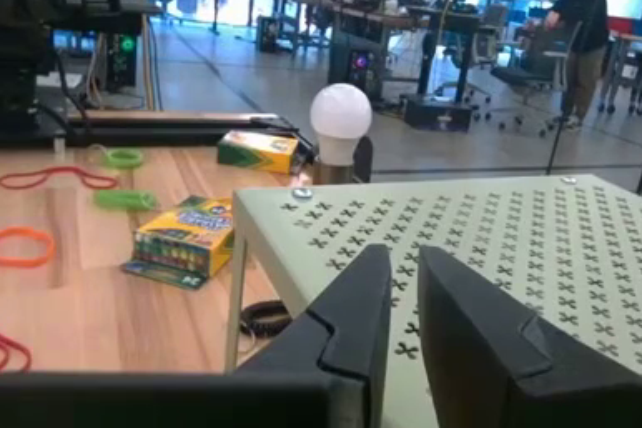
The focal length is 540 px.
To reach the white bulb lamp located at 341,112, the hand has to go left.
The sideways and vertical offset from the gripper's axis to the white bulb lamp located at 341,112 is 1.1 in to the left and 2.6 in down.
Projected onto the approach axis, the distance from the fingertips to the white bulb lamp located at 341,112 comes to 15.5 in.
